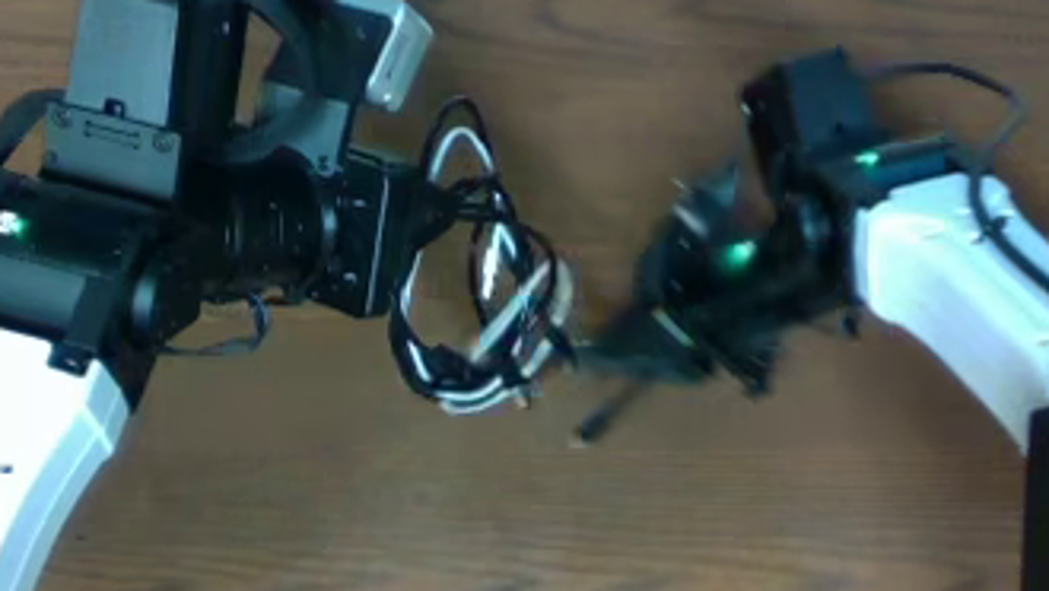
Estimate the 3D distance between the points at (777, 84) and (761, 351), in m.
0.158
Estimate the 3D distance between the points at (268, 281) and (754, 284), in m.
0.303
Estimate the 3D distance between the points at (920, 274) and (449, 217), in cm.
21.4
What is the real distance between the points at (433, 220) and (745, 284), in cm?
19.6
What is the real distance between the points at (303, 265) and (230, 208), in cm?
5.0
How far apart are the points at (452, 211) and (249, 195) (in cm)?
14.7
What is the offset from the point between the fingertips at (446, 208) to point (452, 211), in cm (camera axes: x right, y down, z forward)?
0.3, 0.2, -0.6
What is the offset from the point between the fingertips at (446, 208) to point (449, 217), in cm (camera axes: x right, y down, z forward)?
0.1, 0.6, -0.7
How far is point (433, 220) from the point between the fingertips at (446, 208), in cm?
1.7
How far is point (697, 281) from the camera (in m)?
0.804
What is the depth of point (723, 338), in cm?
80.6
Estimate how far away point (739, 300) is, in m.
0.785
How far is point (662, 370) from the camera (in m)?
0.841
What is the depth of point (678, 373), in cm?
83.3
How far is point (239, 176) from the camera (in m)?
0.568
